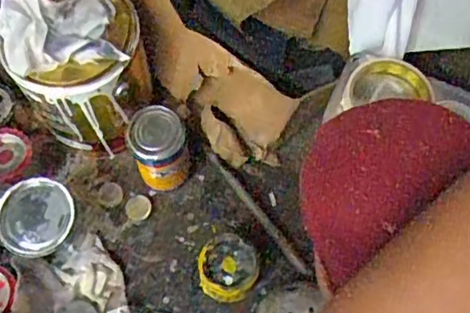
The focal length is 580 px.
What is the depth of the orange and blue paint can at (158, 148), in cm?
77.2
